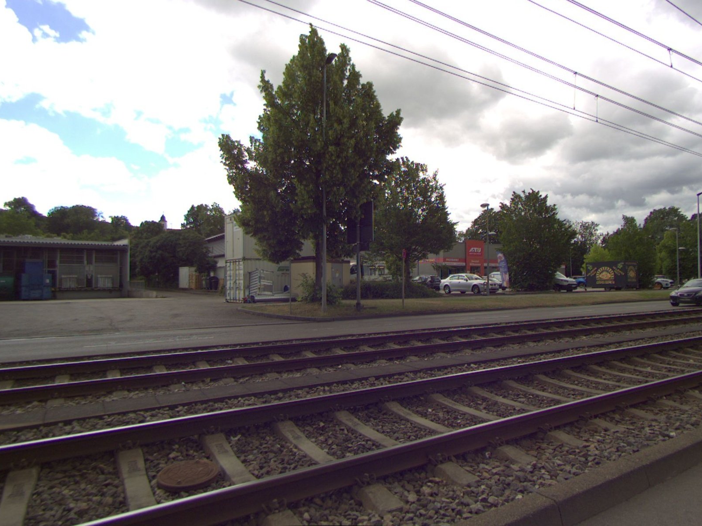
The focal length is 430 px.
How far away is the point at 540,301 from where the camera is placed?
25012mm

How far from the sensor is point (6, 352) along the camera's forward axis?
8.70m

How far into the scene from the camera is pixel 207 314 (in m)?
17.2

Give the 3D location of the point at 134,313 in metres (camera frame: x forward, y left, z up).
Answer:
(17.49, 8.93, -2.00)

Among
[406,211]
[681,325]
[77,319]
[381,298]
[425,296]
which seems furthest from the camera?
[406,211]

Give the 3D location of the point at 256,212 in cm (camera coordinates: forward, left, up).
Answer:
(1789, 394, 201)

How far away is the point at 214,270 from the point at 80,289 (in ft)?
55.3

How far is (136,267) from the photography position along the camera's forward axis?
59.8 metres

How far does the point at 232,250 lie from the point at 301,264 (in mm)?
4435

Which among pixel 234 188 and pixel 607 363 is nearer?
pixel 607 363

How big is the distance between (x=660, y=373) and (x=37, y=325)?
16669 millimetres

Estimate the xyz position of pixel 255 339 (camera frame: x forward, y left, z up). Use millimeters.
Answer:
(10031, 2236, -1720)

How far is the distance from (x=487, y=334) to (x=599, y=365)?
380 cm

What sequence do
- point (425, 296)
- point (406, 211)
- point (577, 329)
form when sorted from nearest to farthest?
point (577, 329) → point (425, 296) → point (406, 211)

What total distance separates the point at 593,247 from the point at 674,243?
16.3 m

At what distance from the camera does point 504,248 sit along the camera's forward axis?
3707cm

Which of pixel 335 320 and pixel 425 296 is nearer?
pixel 335 320

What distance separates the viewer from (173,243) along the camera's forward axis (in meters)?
53.0

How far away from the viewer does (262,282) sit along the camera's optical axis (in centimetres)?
2660

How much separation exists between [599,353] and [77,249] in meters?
59.6

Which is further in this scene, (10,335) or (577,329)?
(10,335)

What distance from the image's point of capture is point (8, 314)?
680 inches

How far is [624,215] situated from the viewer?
147 feet
